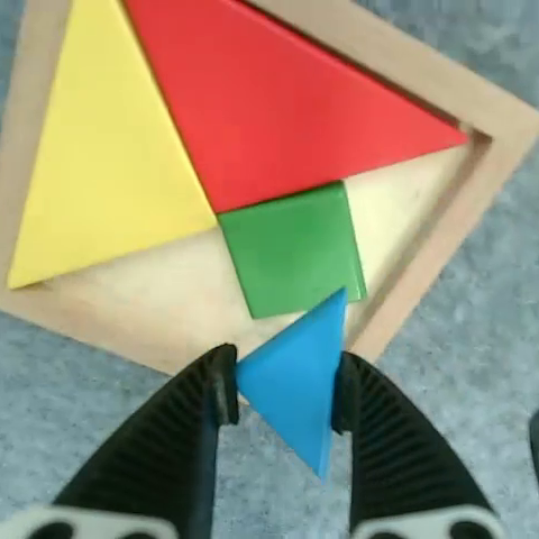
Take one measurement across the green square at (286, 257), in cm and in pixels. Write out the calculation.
Physical size ≈ 3.5 cm
Edges: (236, 271), (355, 239)
Size in pixels = √((355 − 236)² + (271 − 239)²) = 123 px
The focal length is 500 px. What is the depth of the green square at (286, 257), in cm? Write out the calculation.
Depth = focal length × physical size ÷ size in pixels = 500 × 3.5 ÷ 123 = 14.2 cm
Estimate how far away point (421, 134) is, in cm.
12.4
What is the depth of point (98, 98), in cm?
12.3
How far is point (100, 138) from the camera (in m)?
0.128
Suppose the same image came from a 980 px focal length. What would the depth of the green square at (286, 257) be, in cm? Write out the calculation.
Depth = focal length × physical size ÷ size in pixels = 980 × 3.5 ÷ 123 = 27.9 cm
